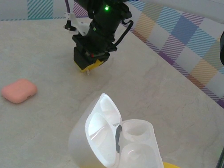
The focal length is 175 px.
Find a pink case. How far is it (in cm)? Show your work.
Pixel: (19, 91)
Opposite edges: (14, 82), (24, 101)
Span in pixels = √((24 − 14)² + (101 − 82)²) = 21 px
True span ≈ 4.5 cm
Distance from the camera = focal length × true span / span in pixels = 175 × 4.5 / 21 = 37.5 cm
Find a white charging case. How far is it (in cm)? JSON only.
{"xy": [137, 166], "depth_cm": 7.0}
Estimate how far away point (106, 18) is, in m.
0.366
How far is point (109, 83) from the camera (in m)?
0.508
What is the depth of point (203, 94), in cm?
69.6
